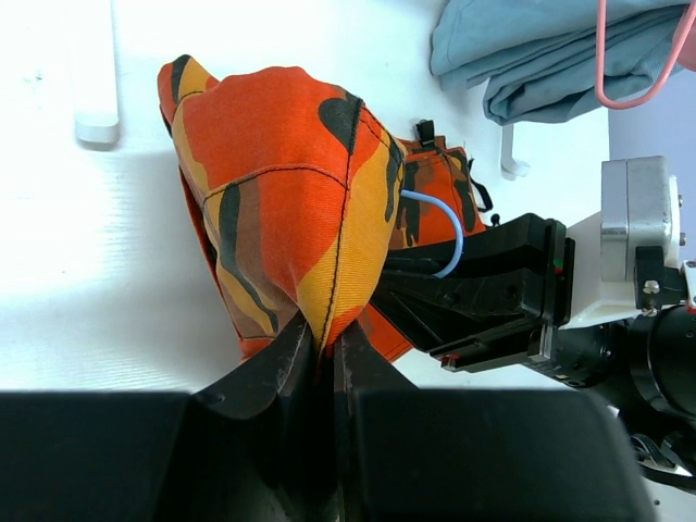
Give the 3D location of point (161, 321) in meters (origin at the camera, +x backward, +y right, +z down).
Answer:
(-0.357, -0.154, 0.045)

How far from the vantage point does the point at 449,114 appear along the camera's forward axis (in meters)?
0.530

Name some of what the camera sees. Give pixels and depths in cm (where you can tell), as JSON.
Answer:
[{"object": "hanger", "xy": [459, 236]}, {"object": "trousers", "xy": [286, 207], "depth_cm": 12.7}]

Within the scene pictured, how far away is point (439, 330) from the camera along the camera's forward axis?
252 mm

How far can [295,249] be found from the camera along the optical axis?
123 mm

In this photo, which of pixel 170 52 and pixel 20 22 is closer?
pixel 20 22

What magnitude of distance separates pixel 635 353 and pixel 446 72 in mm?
392

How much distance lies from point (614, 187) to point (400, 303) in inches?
4.87

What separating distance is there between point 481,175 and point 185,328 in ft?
1.353

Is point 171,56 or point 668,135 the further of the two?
point 668,135

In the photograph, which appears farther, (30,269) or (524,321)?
(30,269)

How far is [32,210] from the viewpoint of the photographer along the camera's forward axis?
31.0 centimetres

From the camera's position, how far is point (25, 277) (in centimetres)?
30.8

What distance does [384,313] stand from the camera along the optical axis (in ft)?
0.866

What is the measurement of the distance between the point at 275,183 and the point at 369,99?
1.222ft

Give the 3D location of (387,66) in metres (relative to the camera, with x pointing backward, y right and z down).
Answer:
(-0.479, 0.050, -0.228)

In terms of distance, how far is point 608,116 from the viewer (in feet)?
2.532

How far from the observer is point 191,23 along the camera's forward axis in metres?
0.367
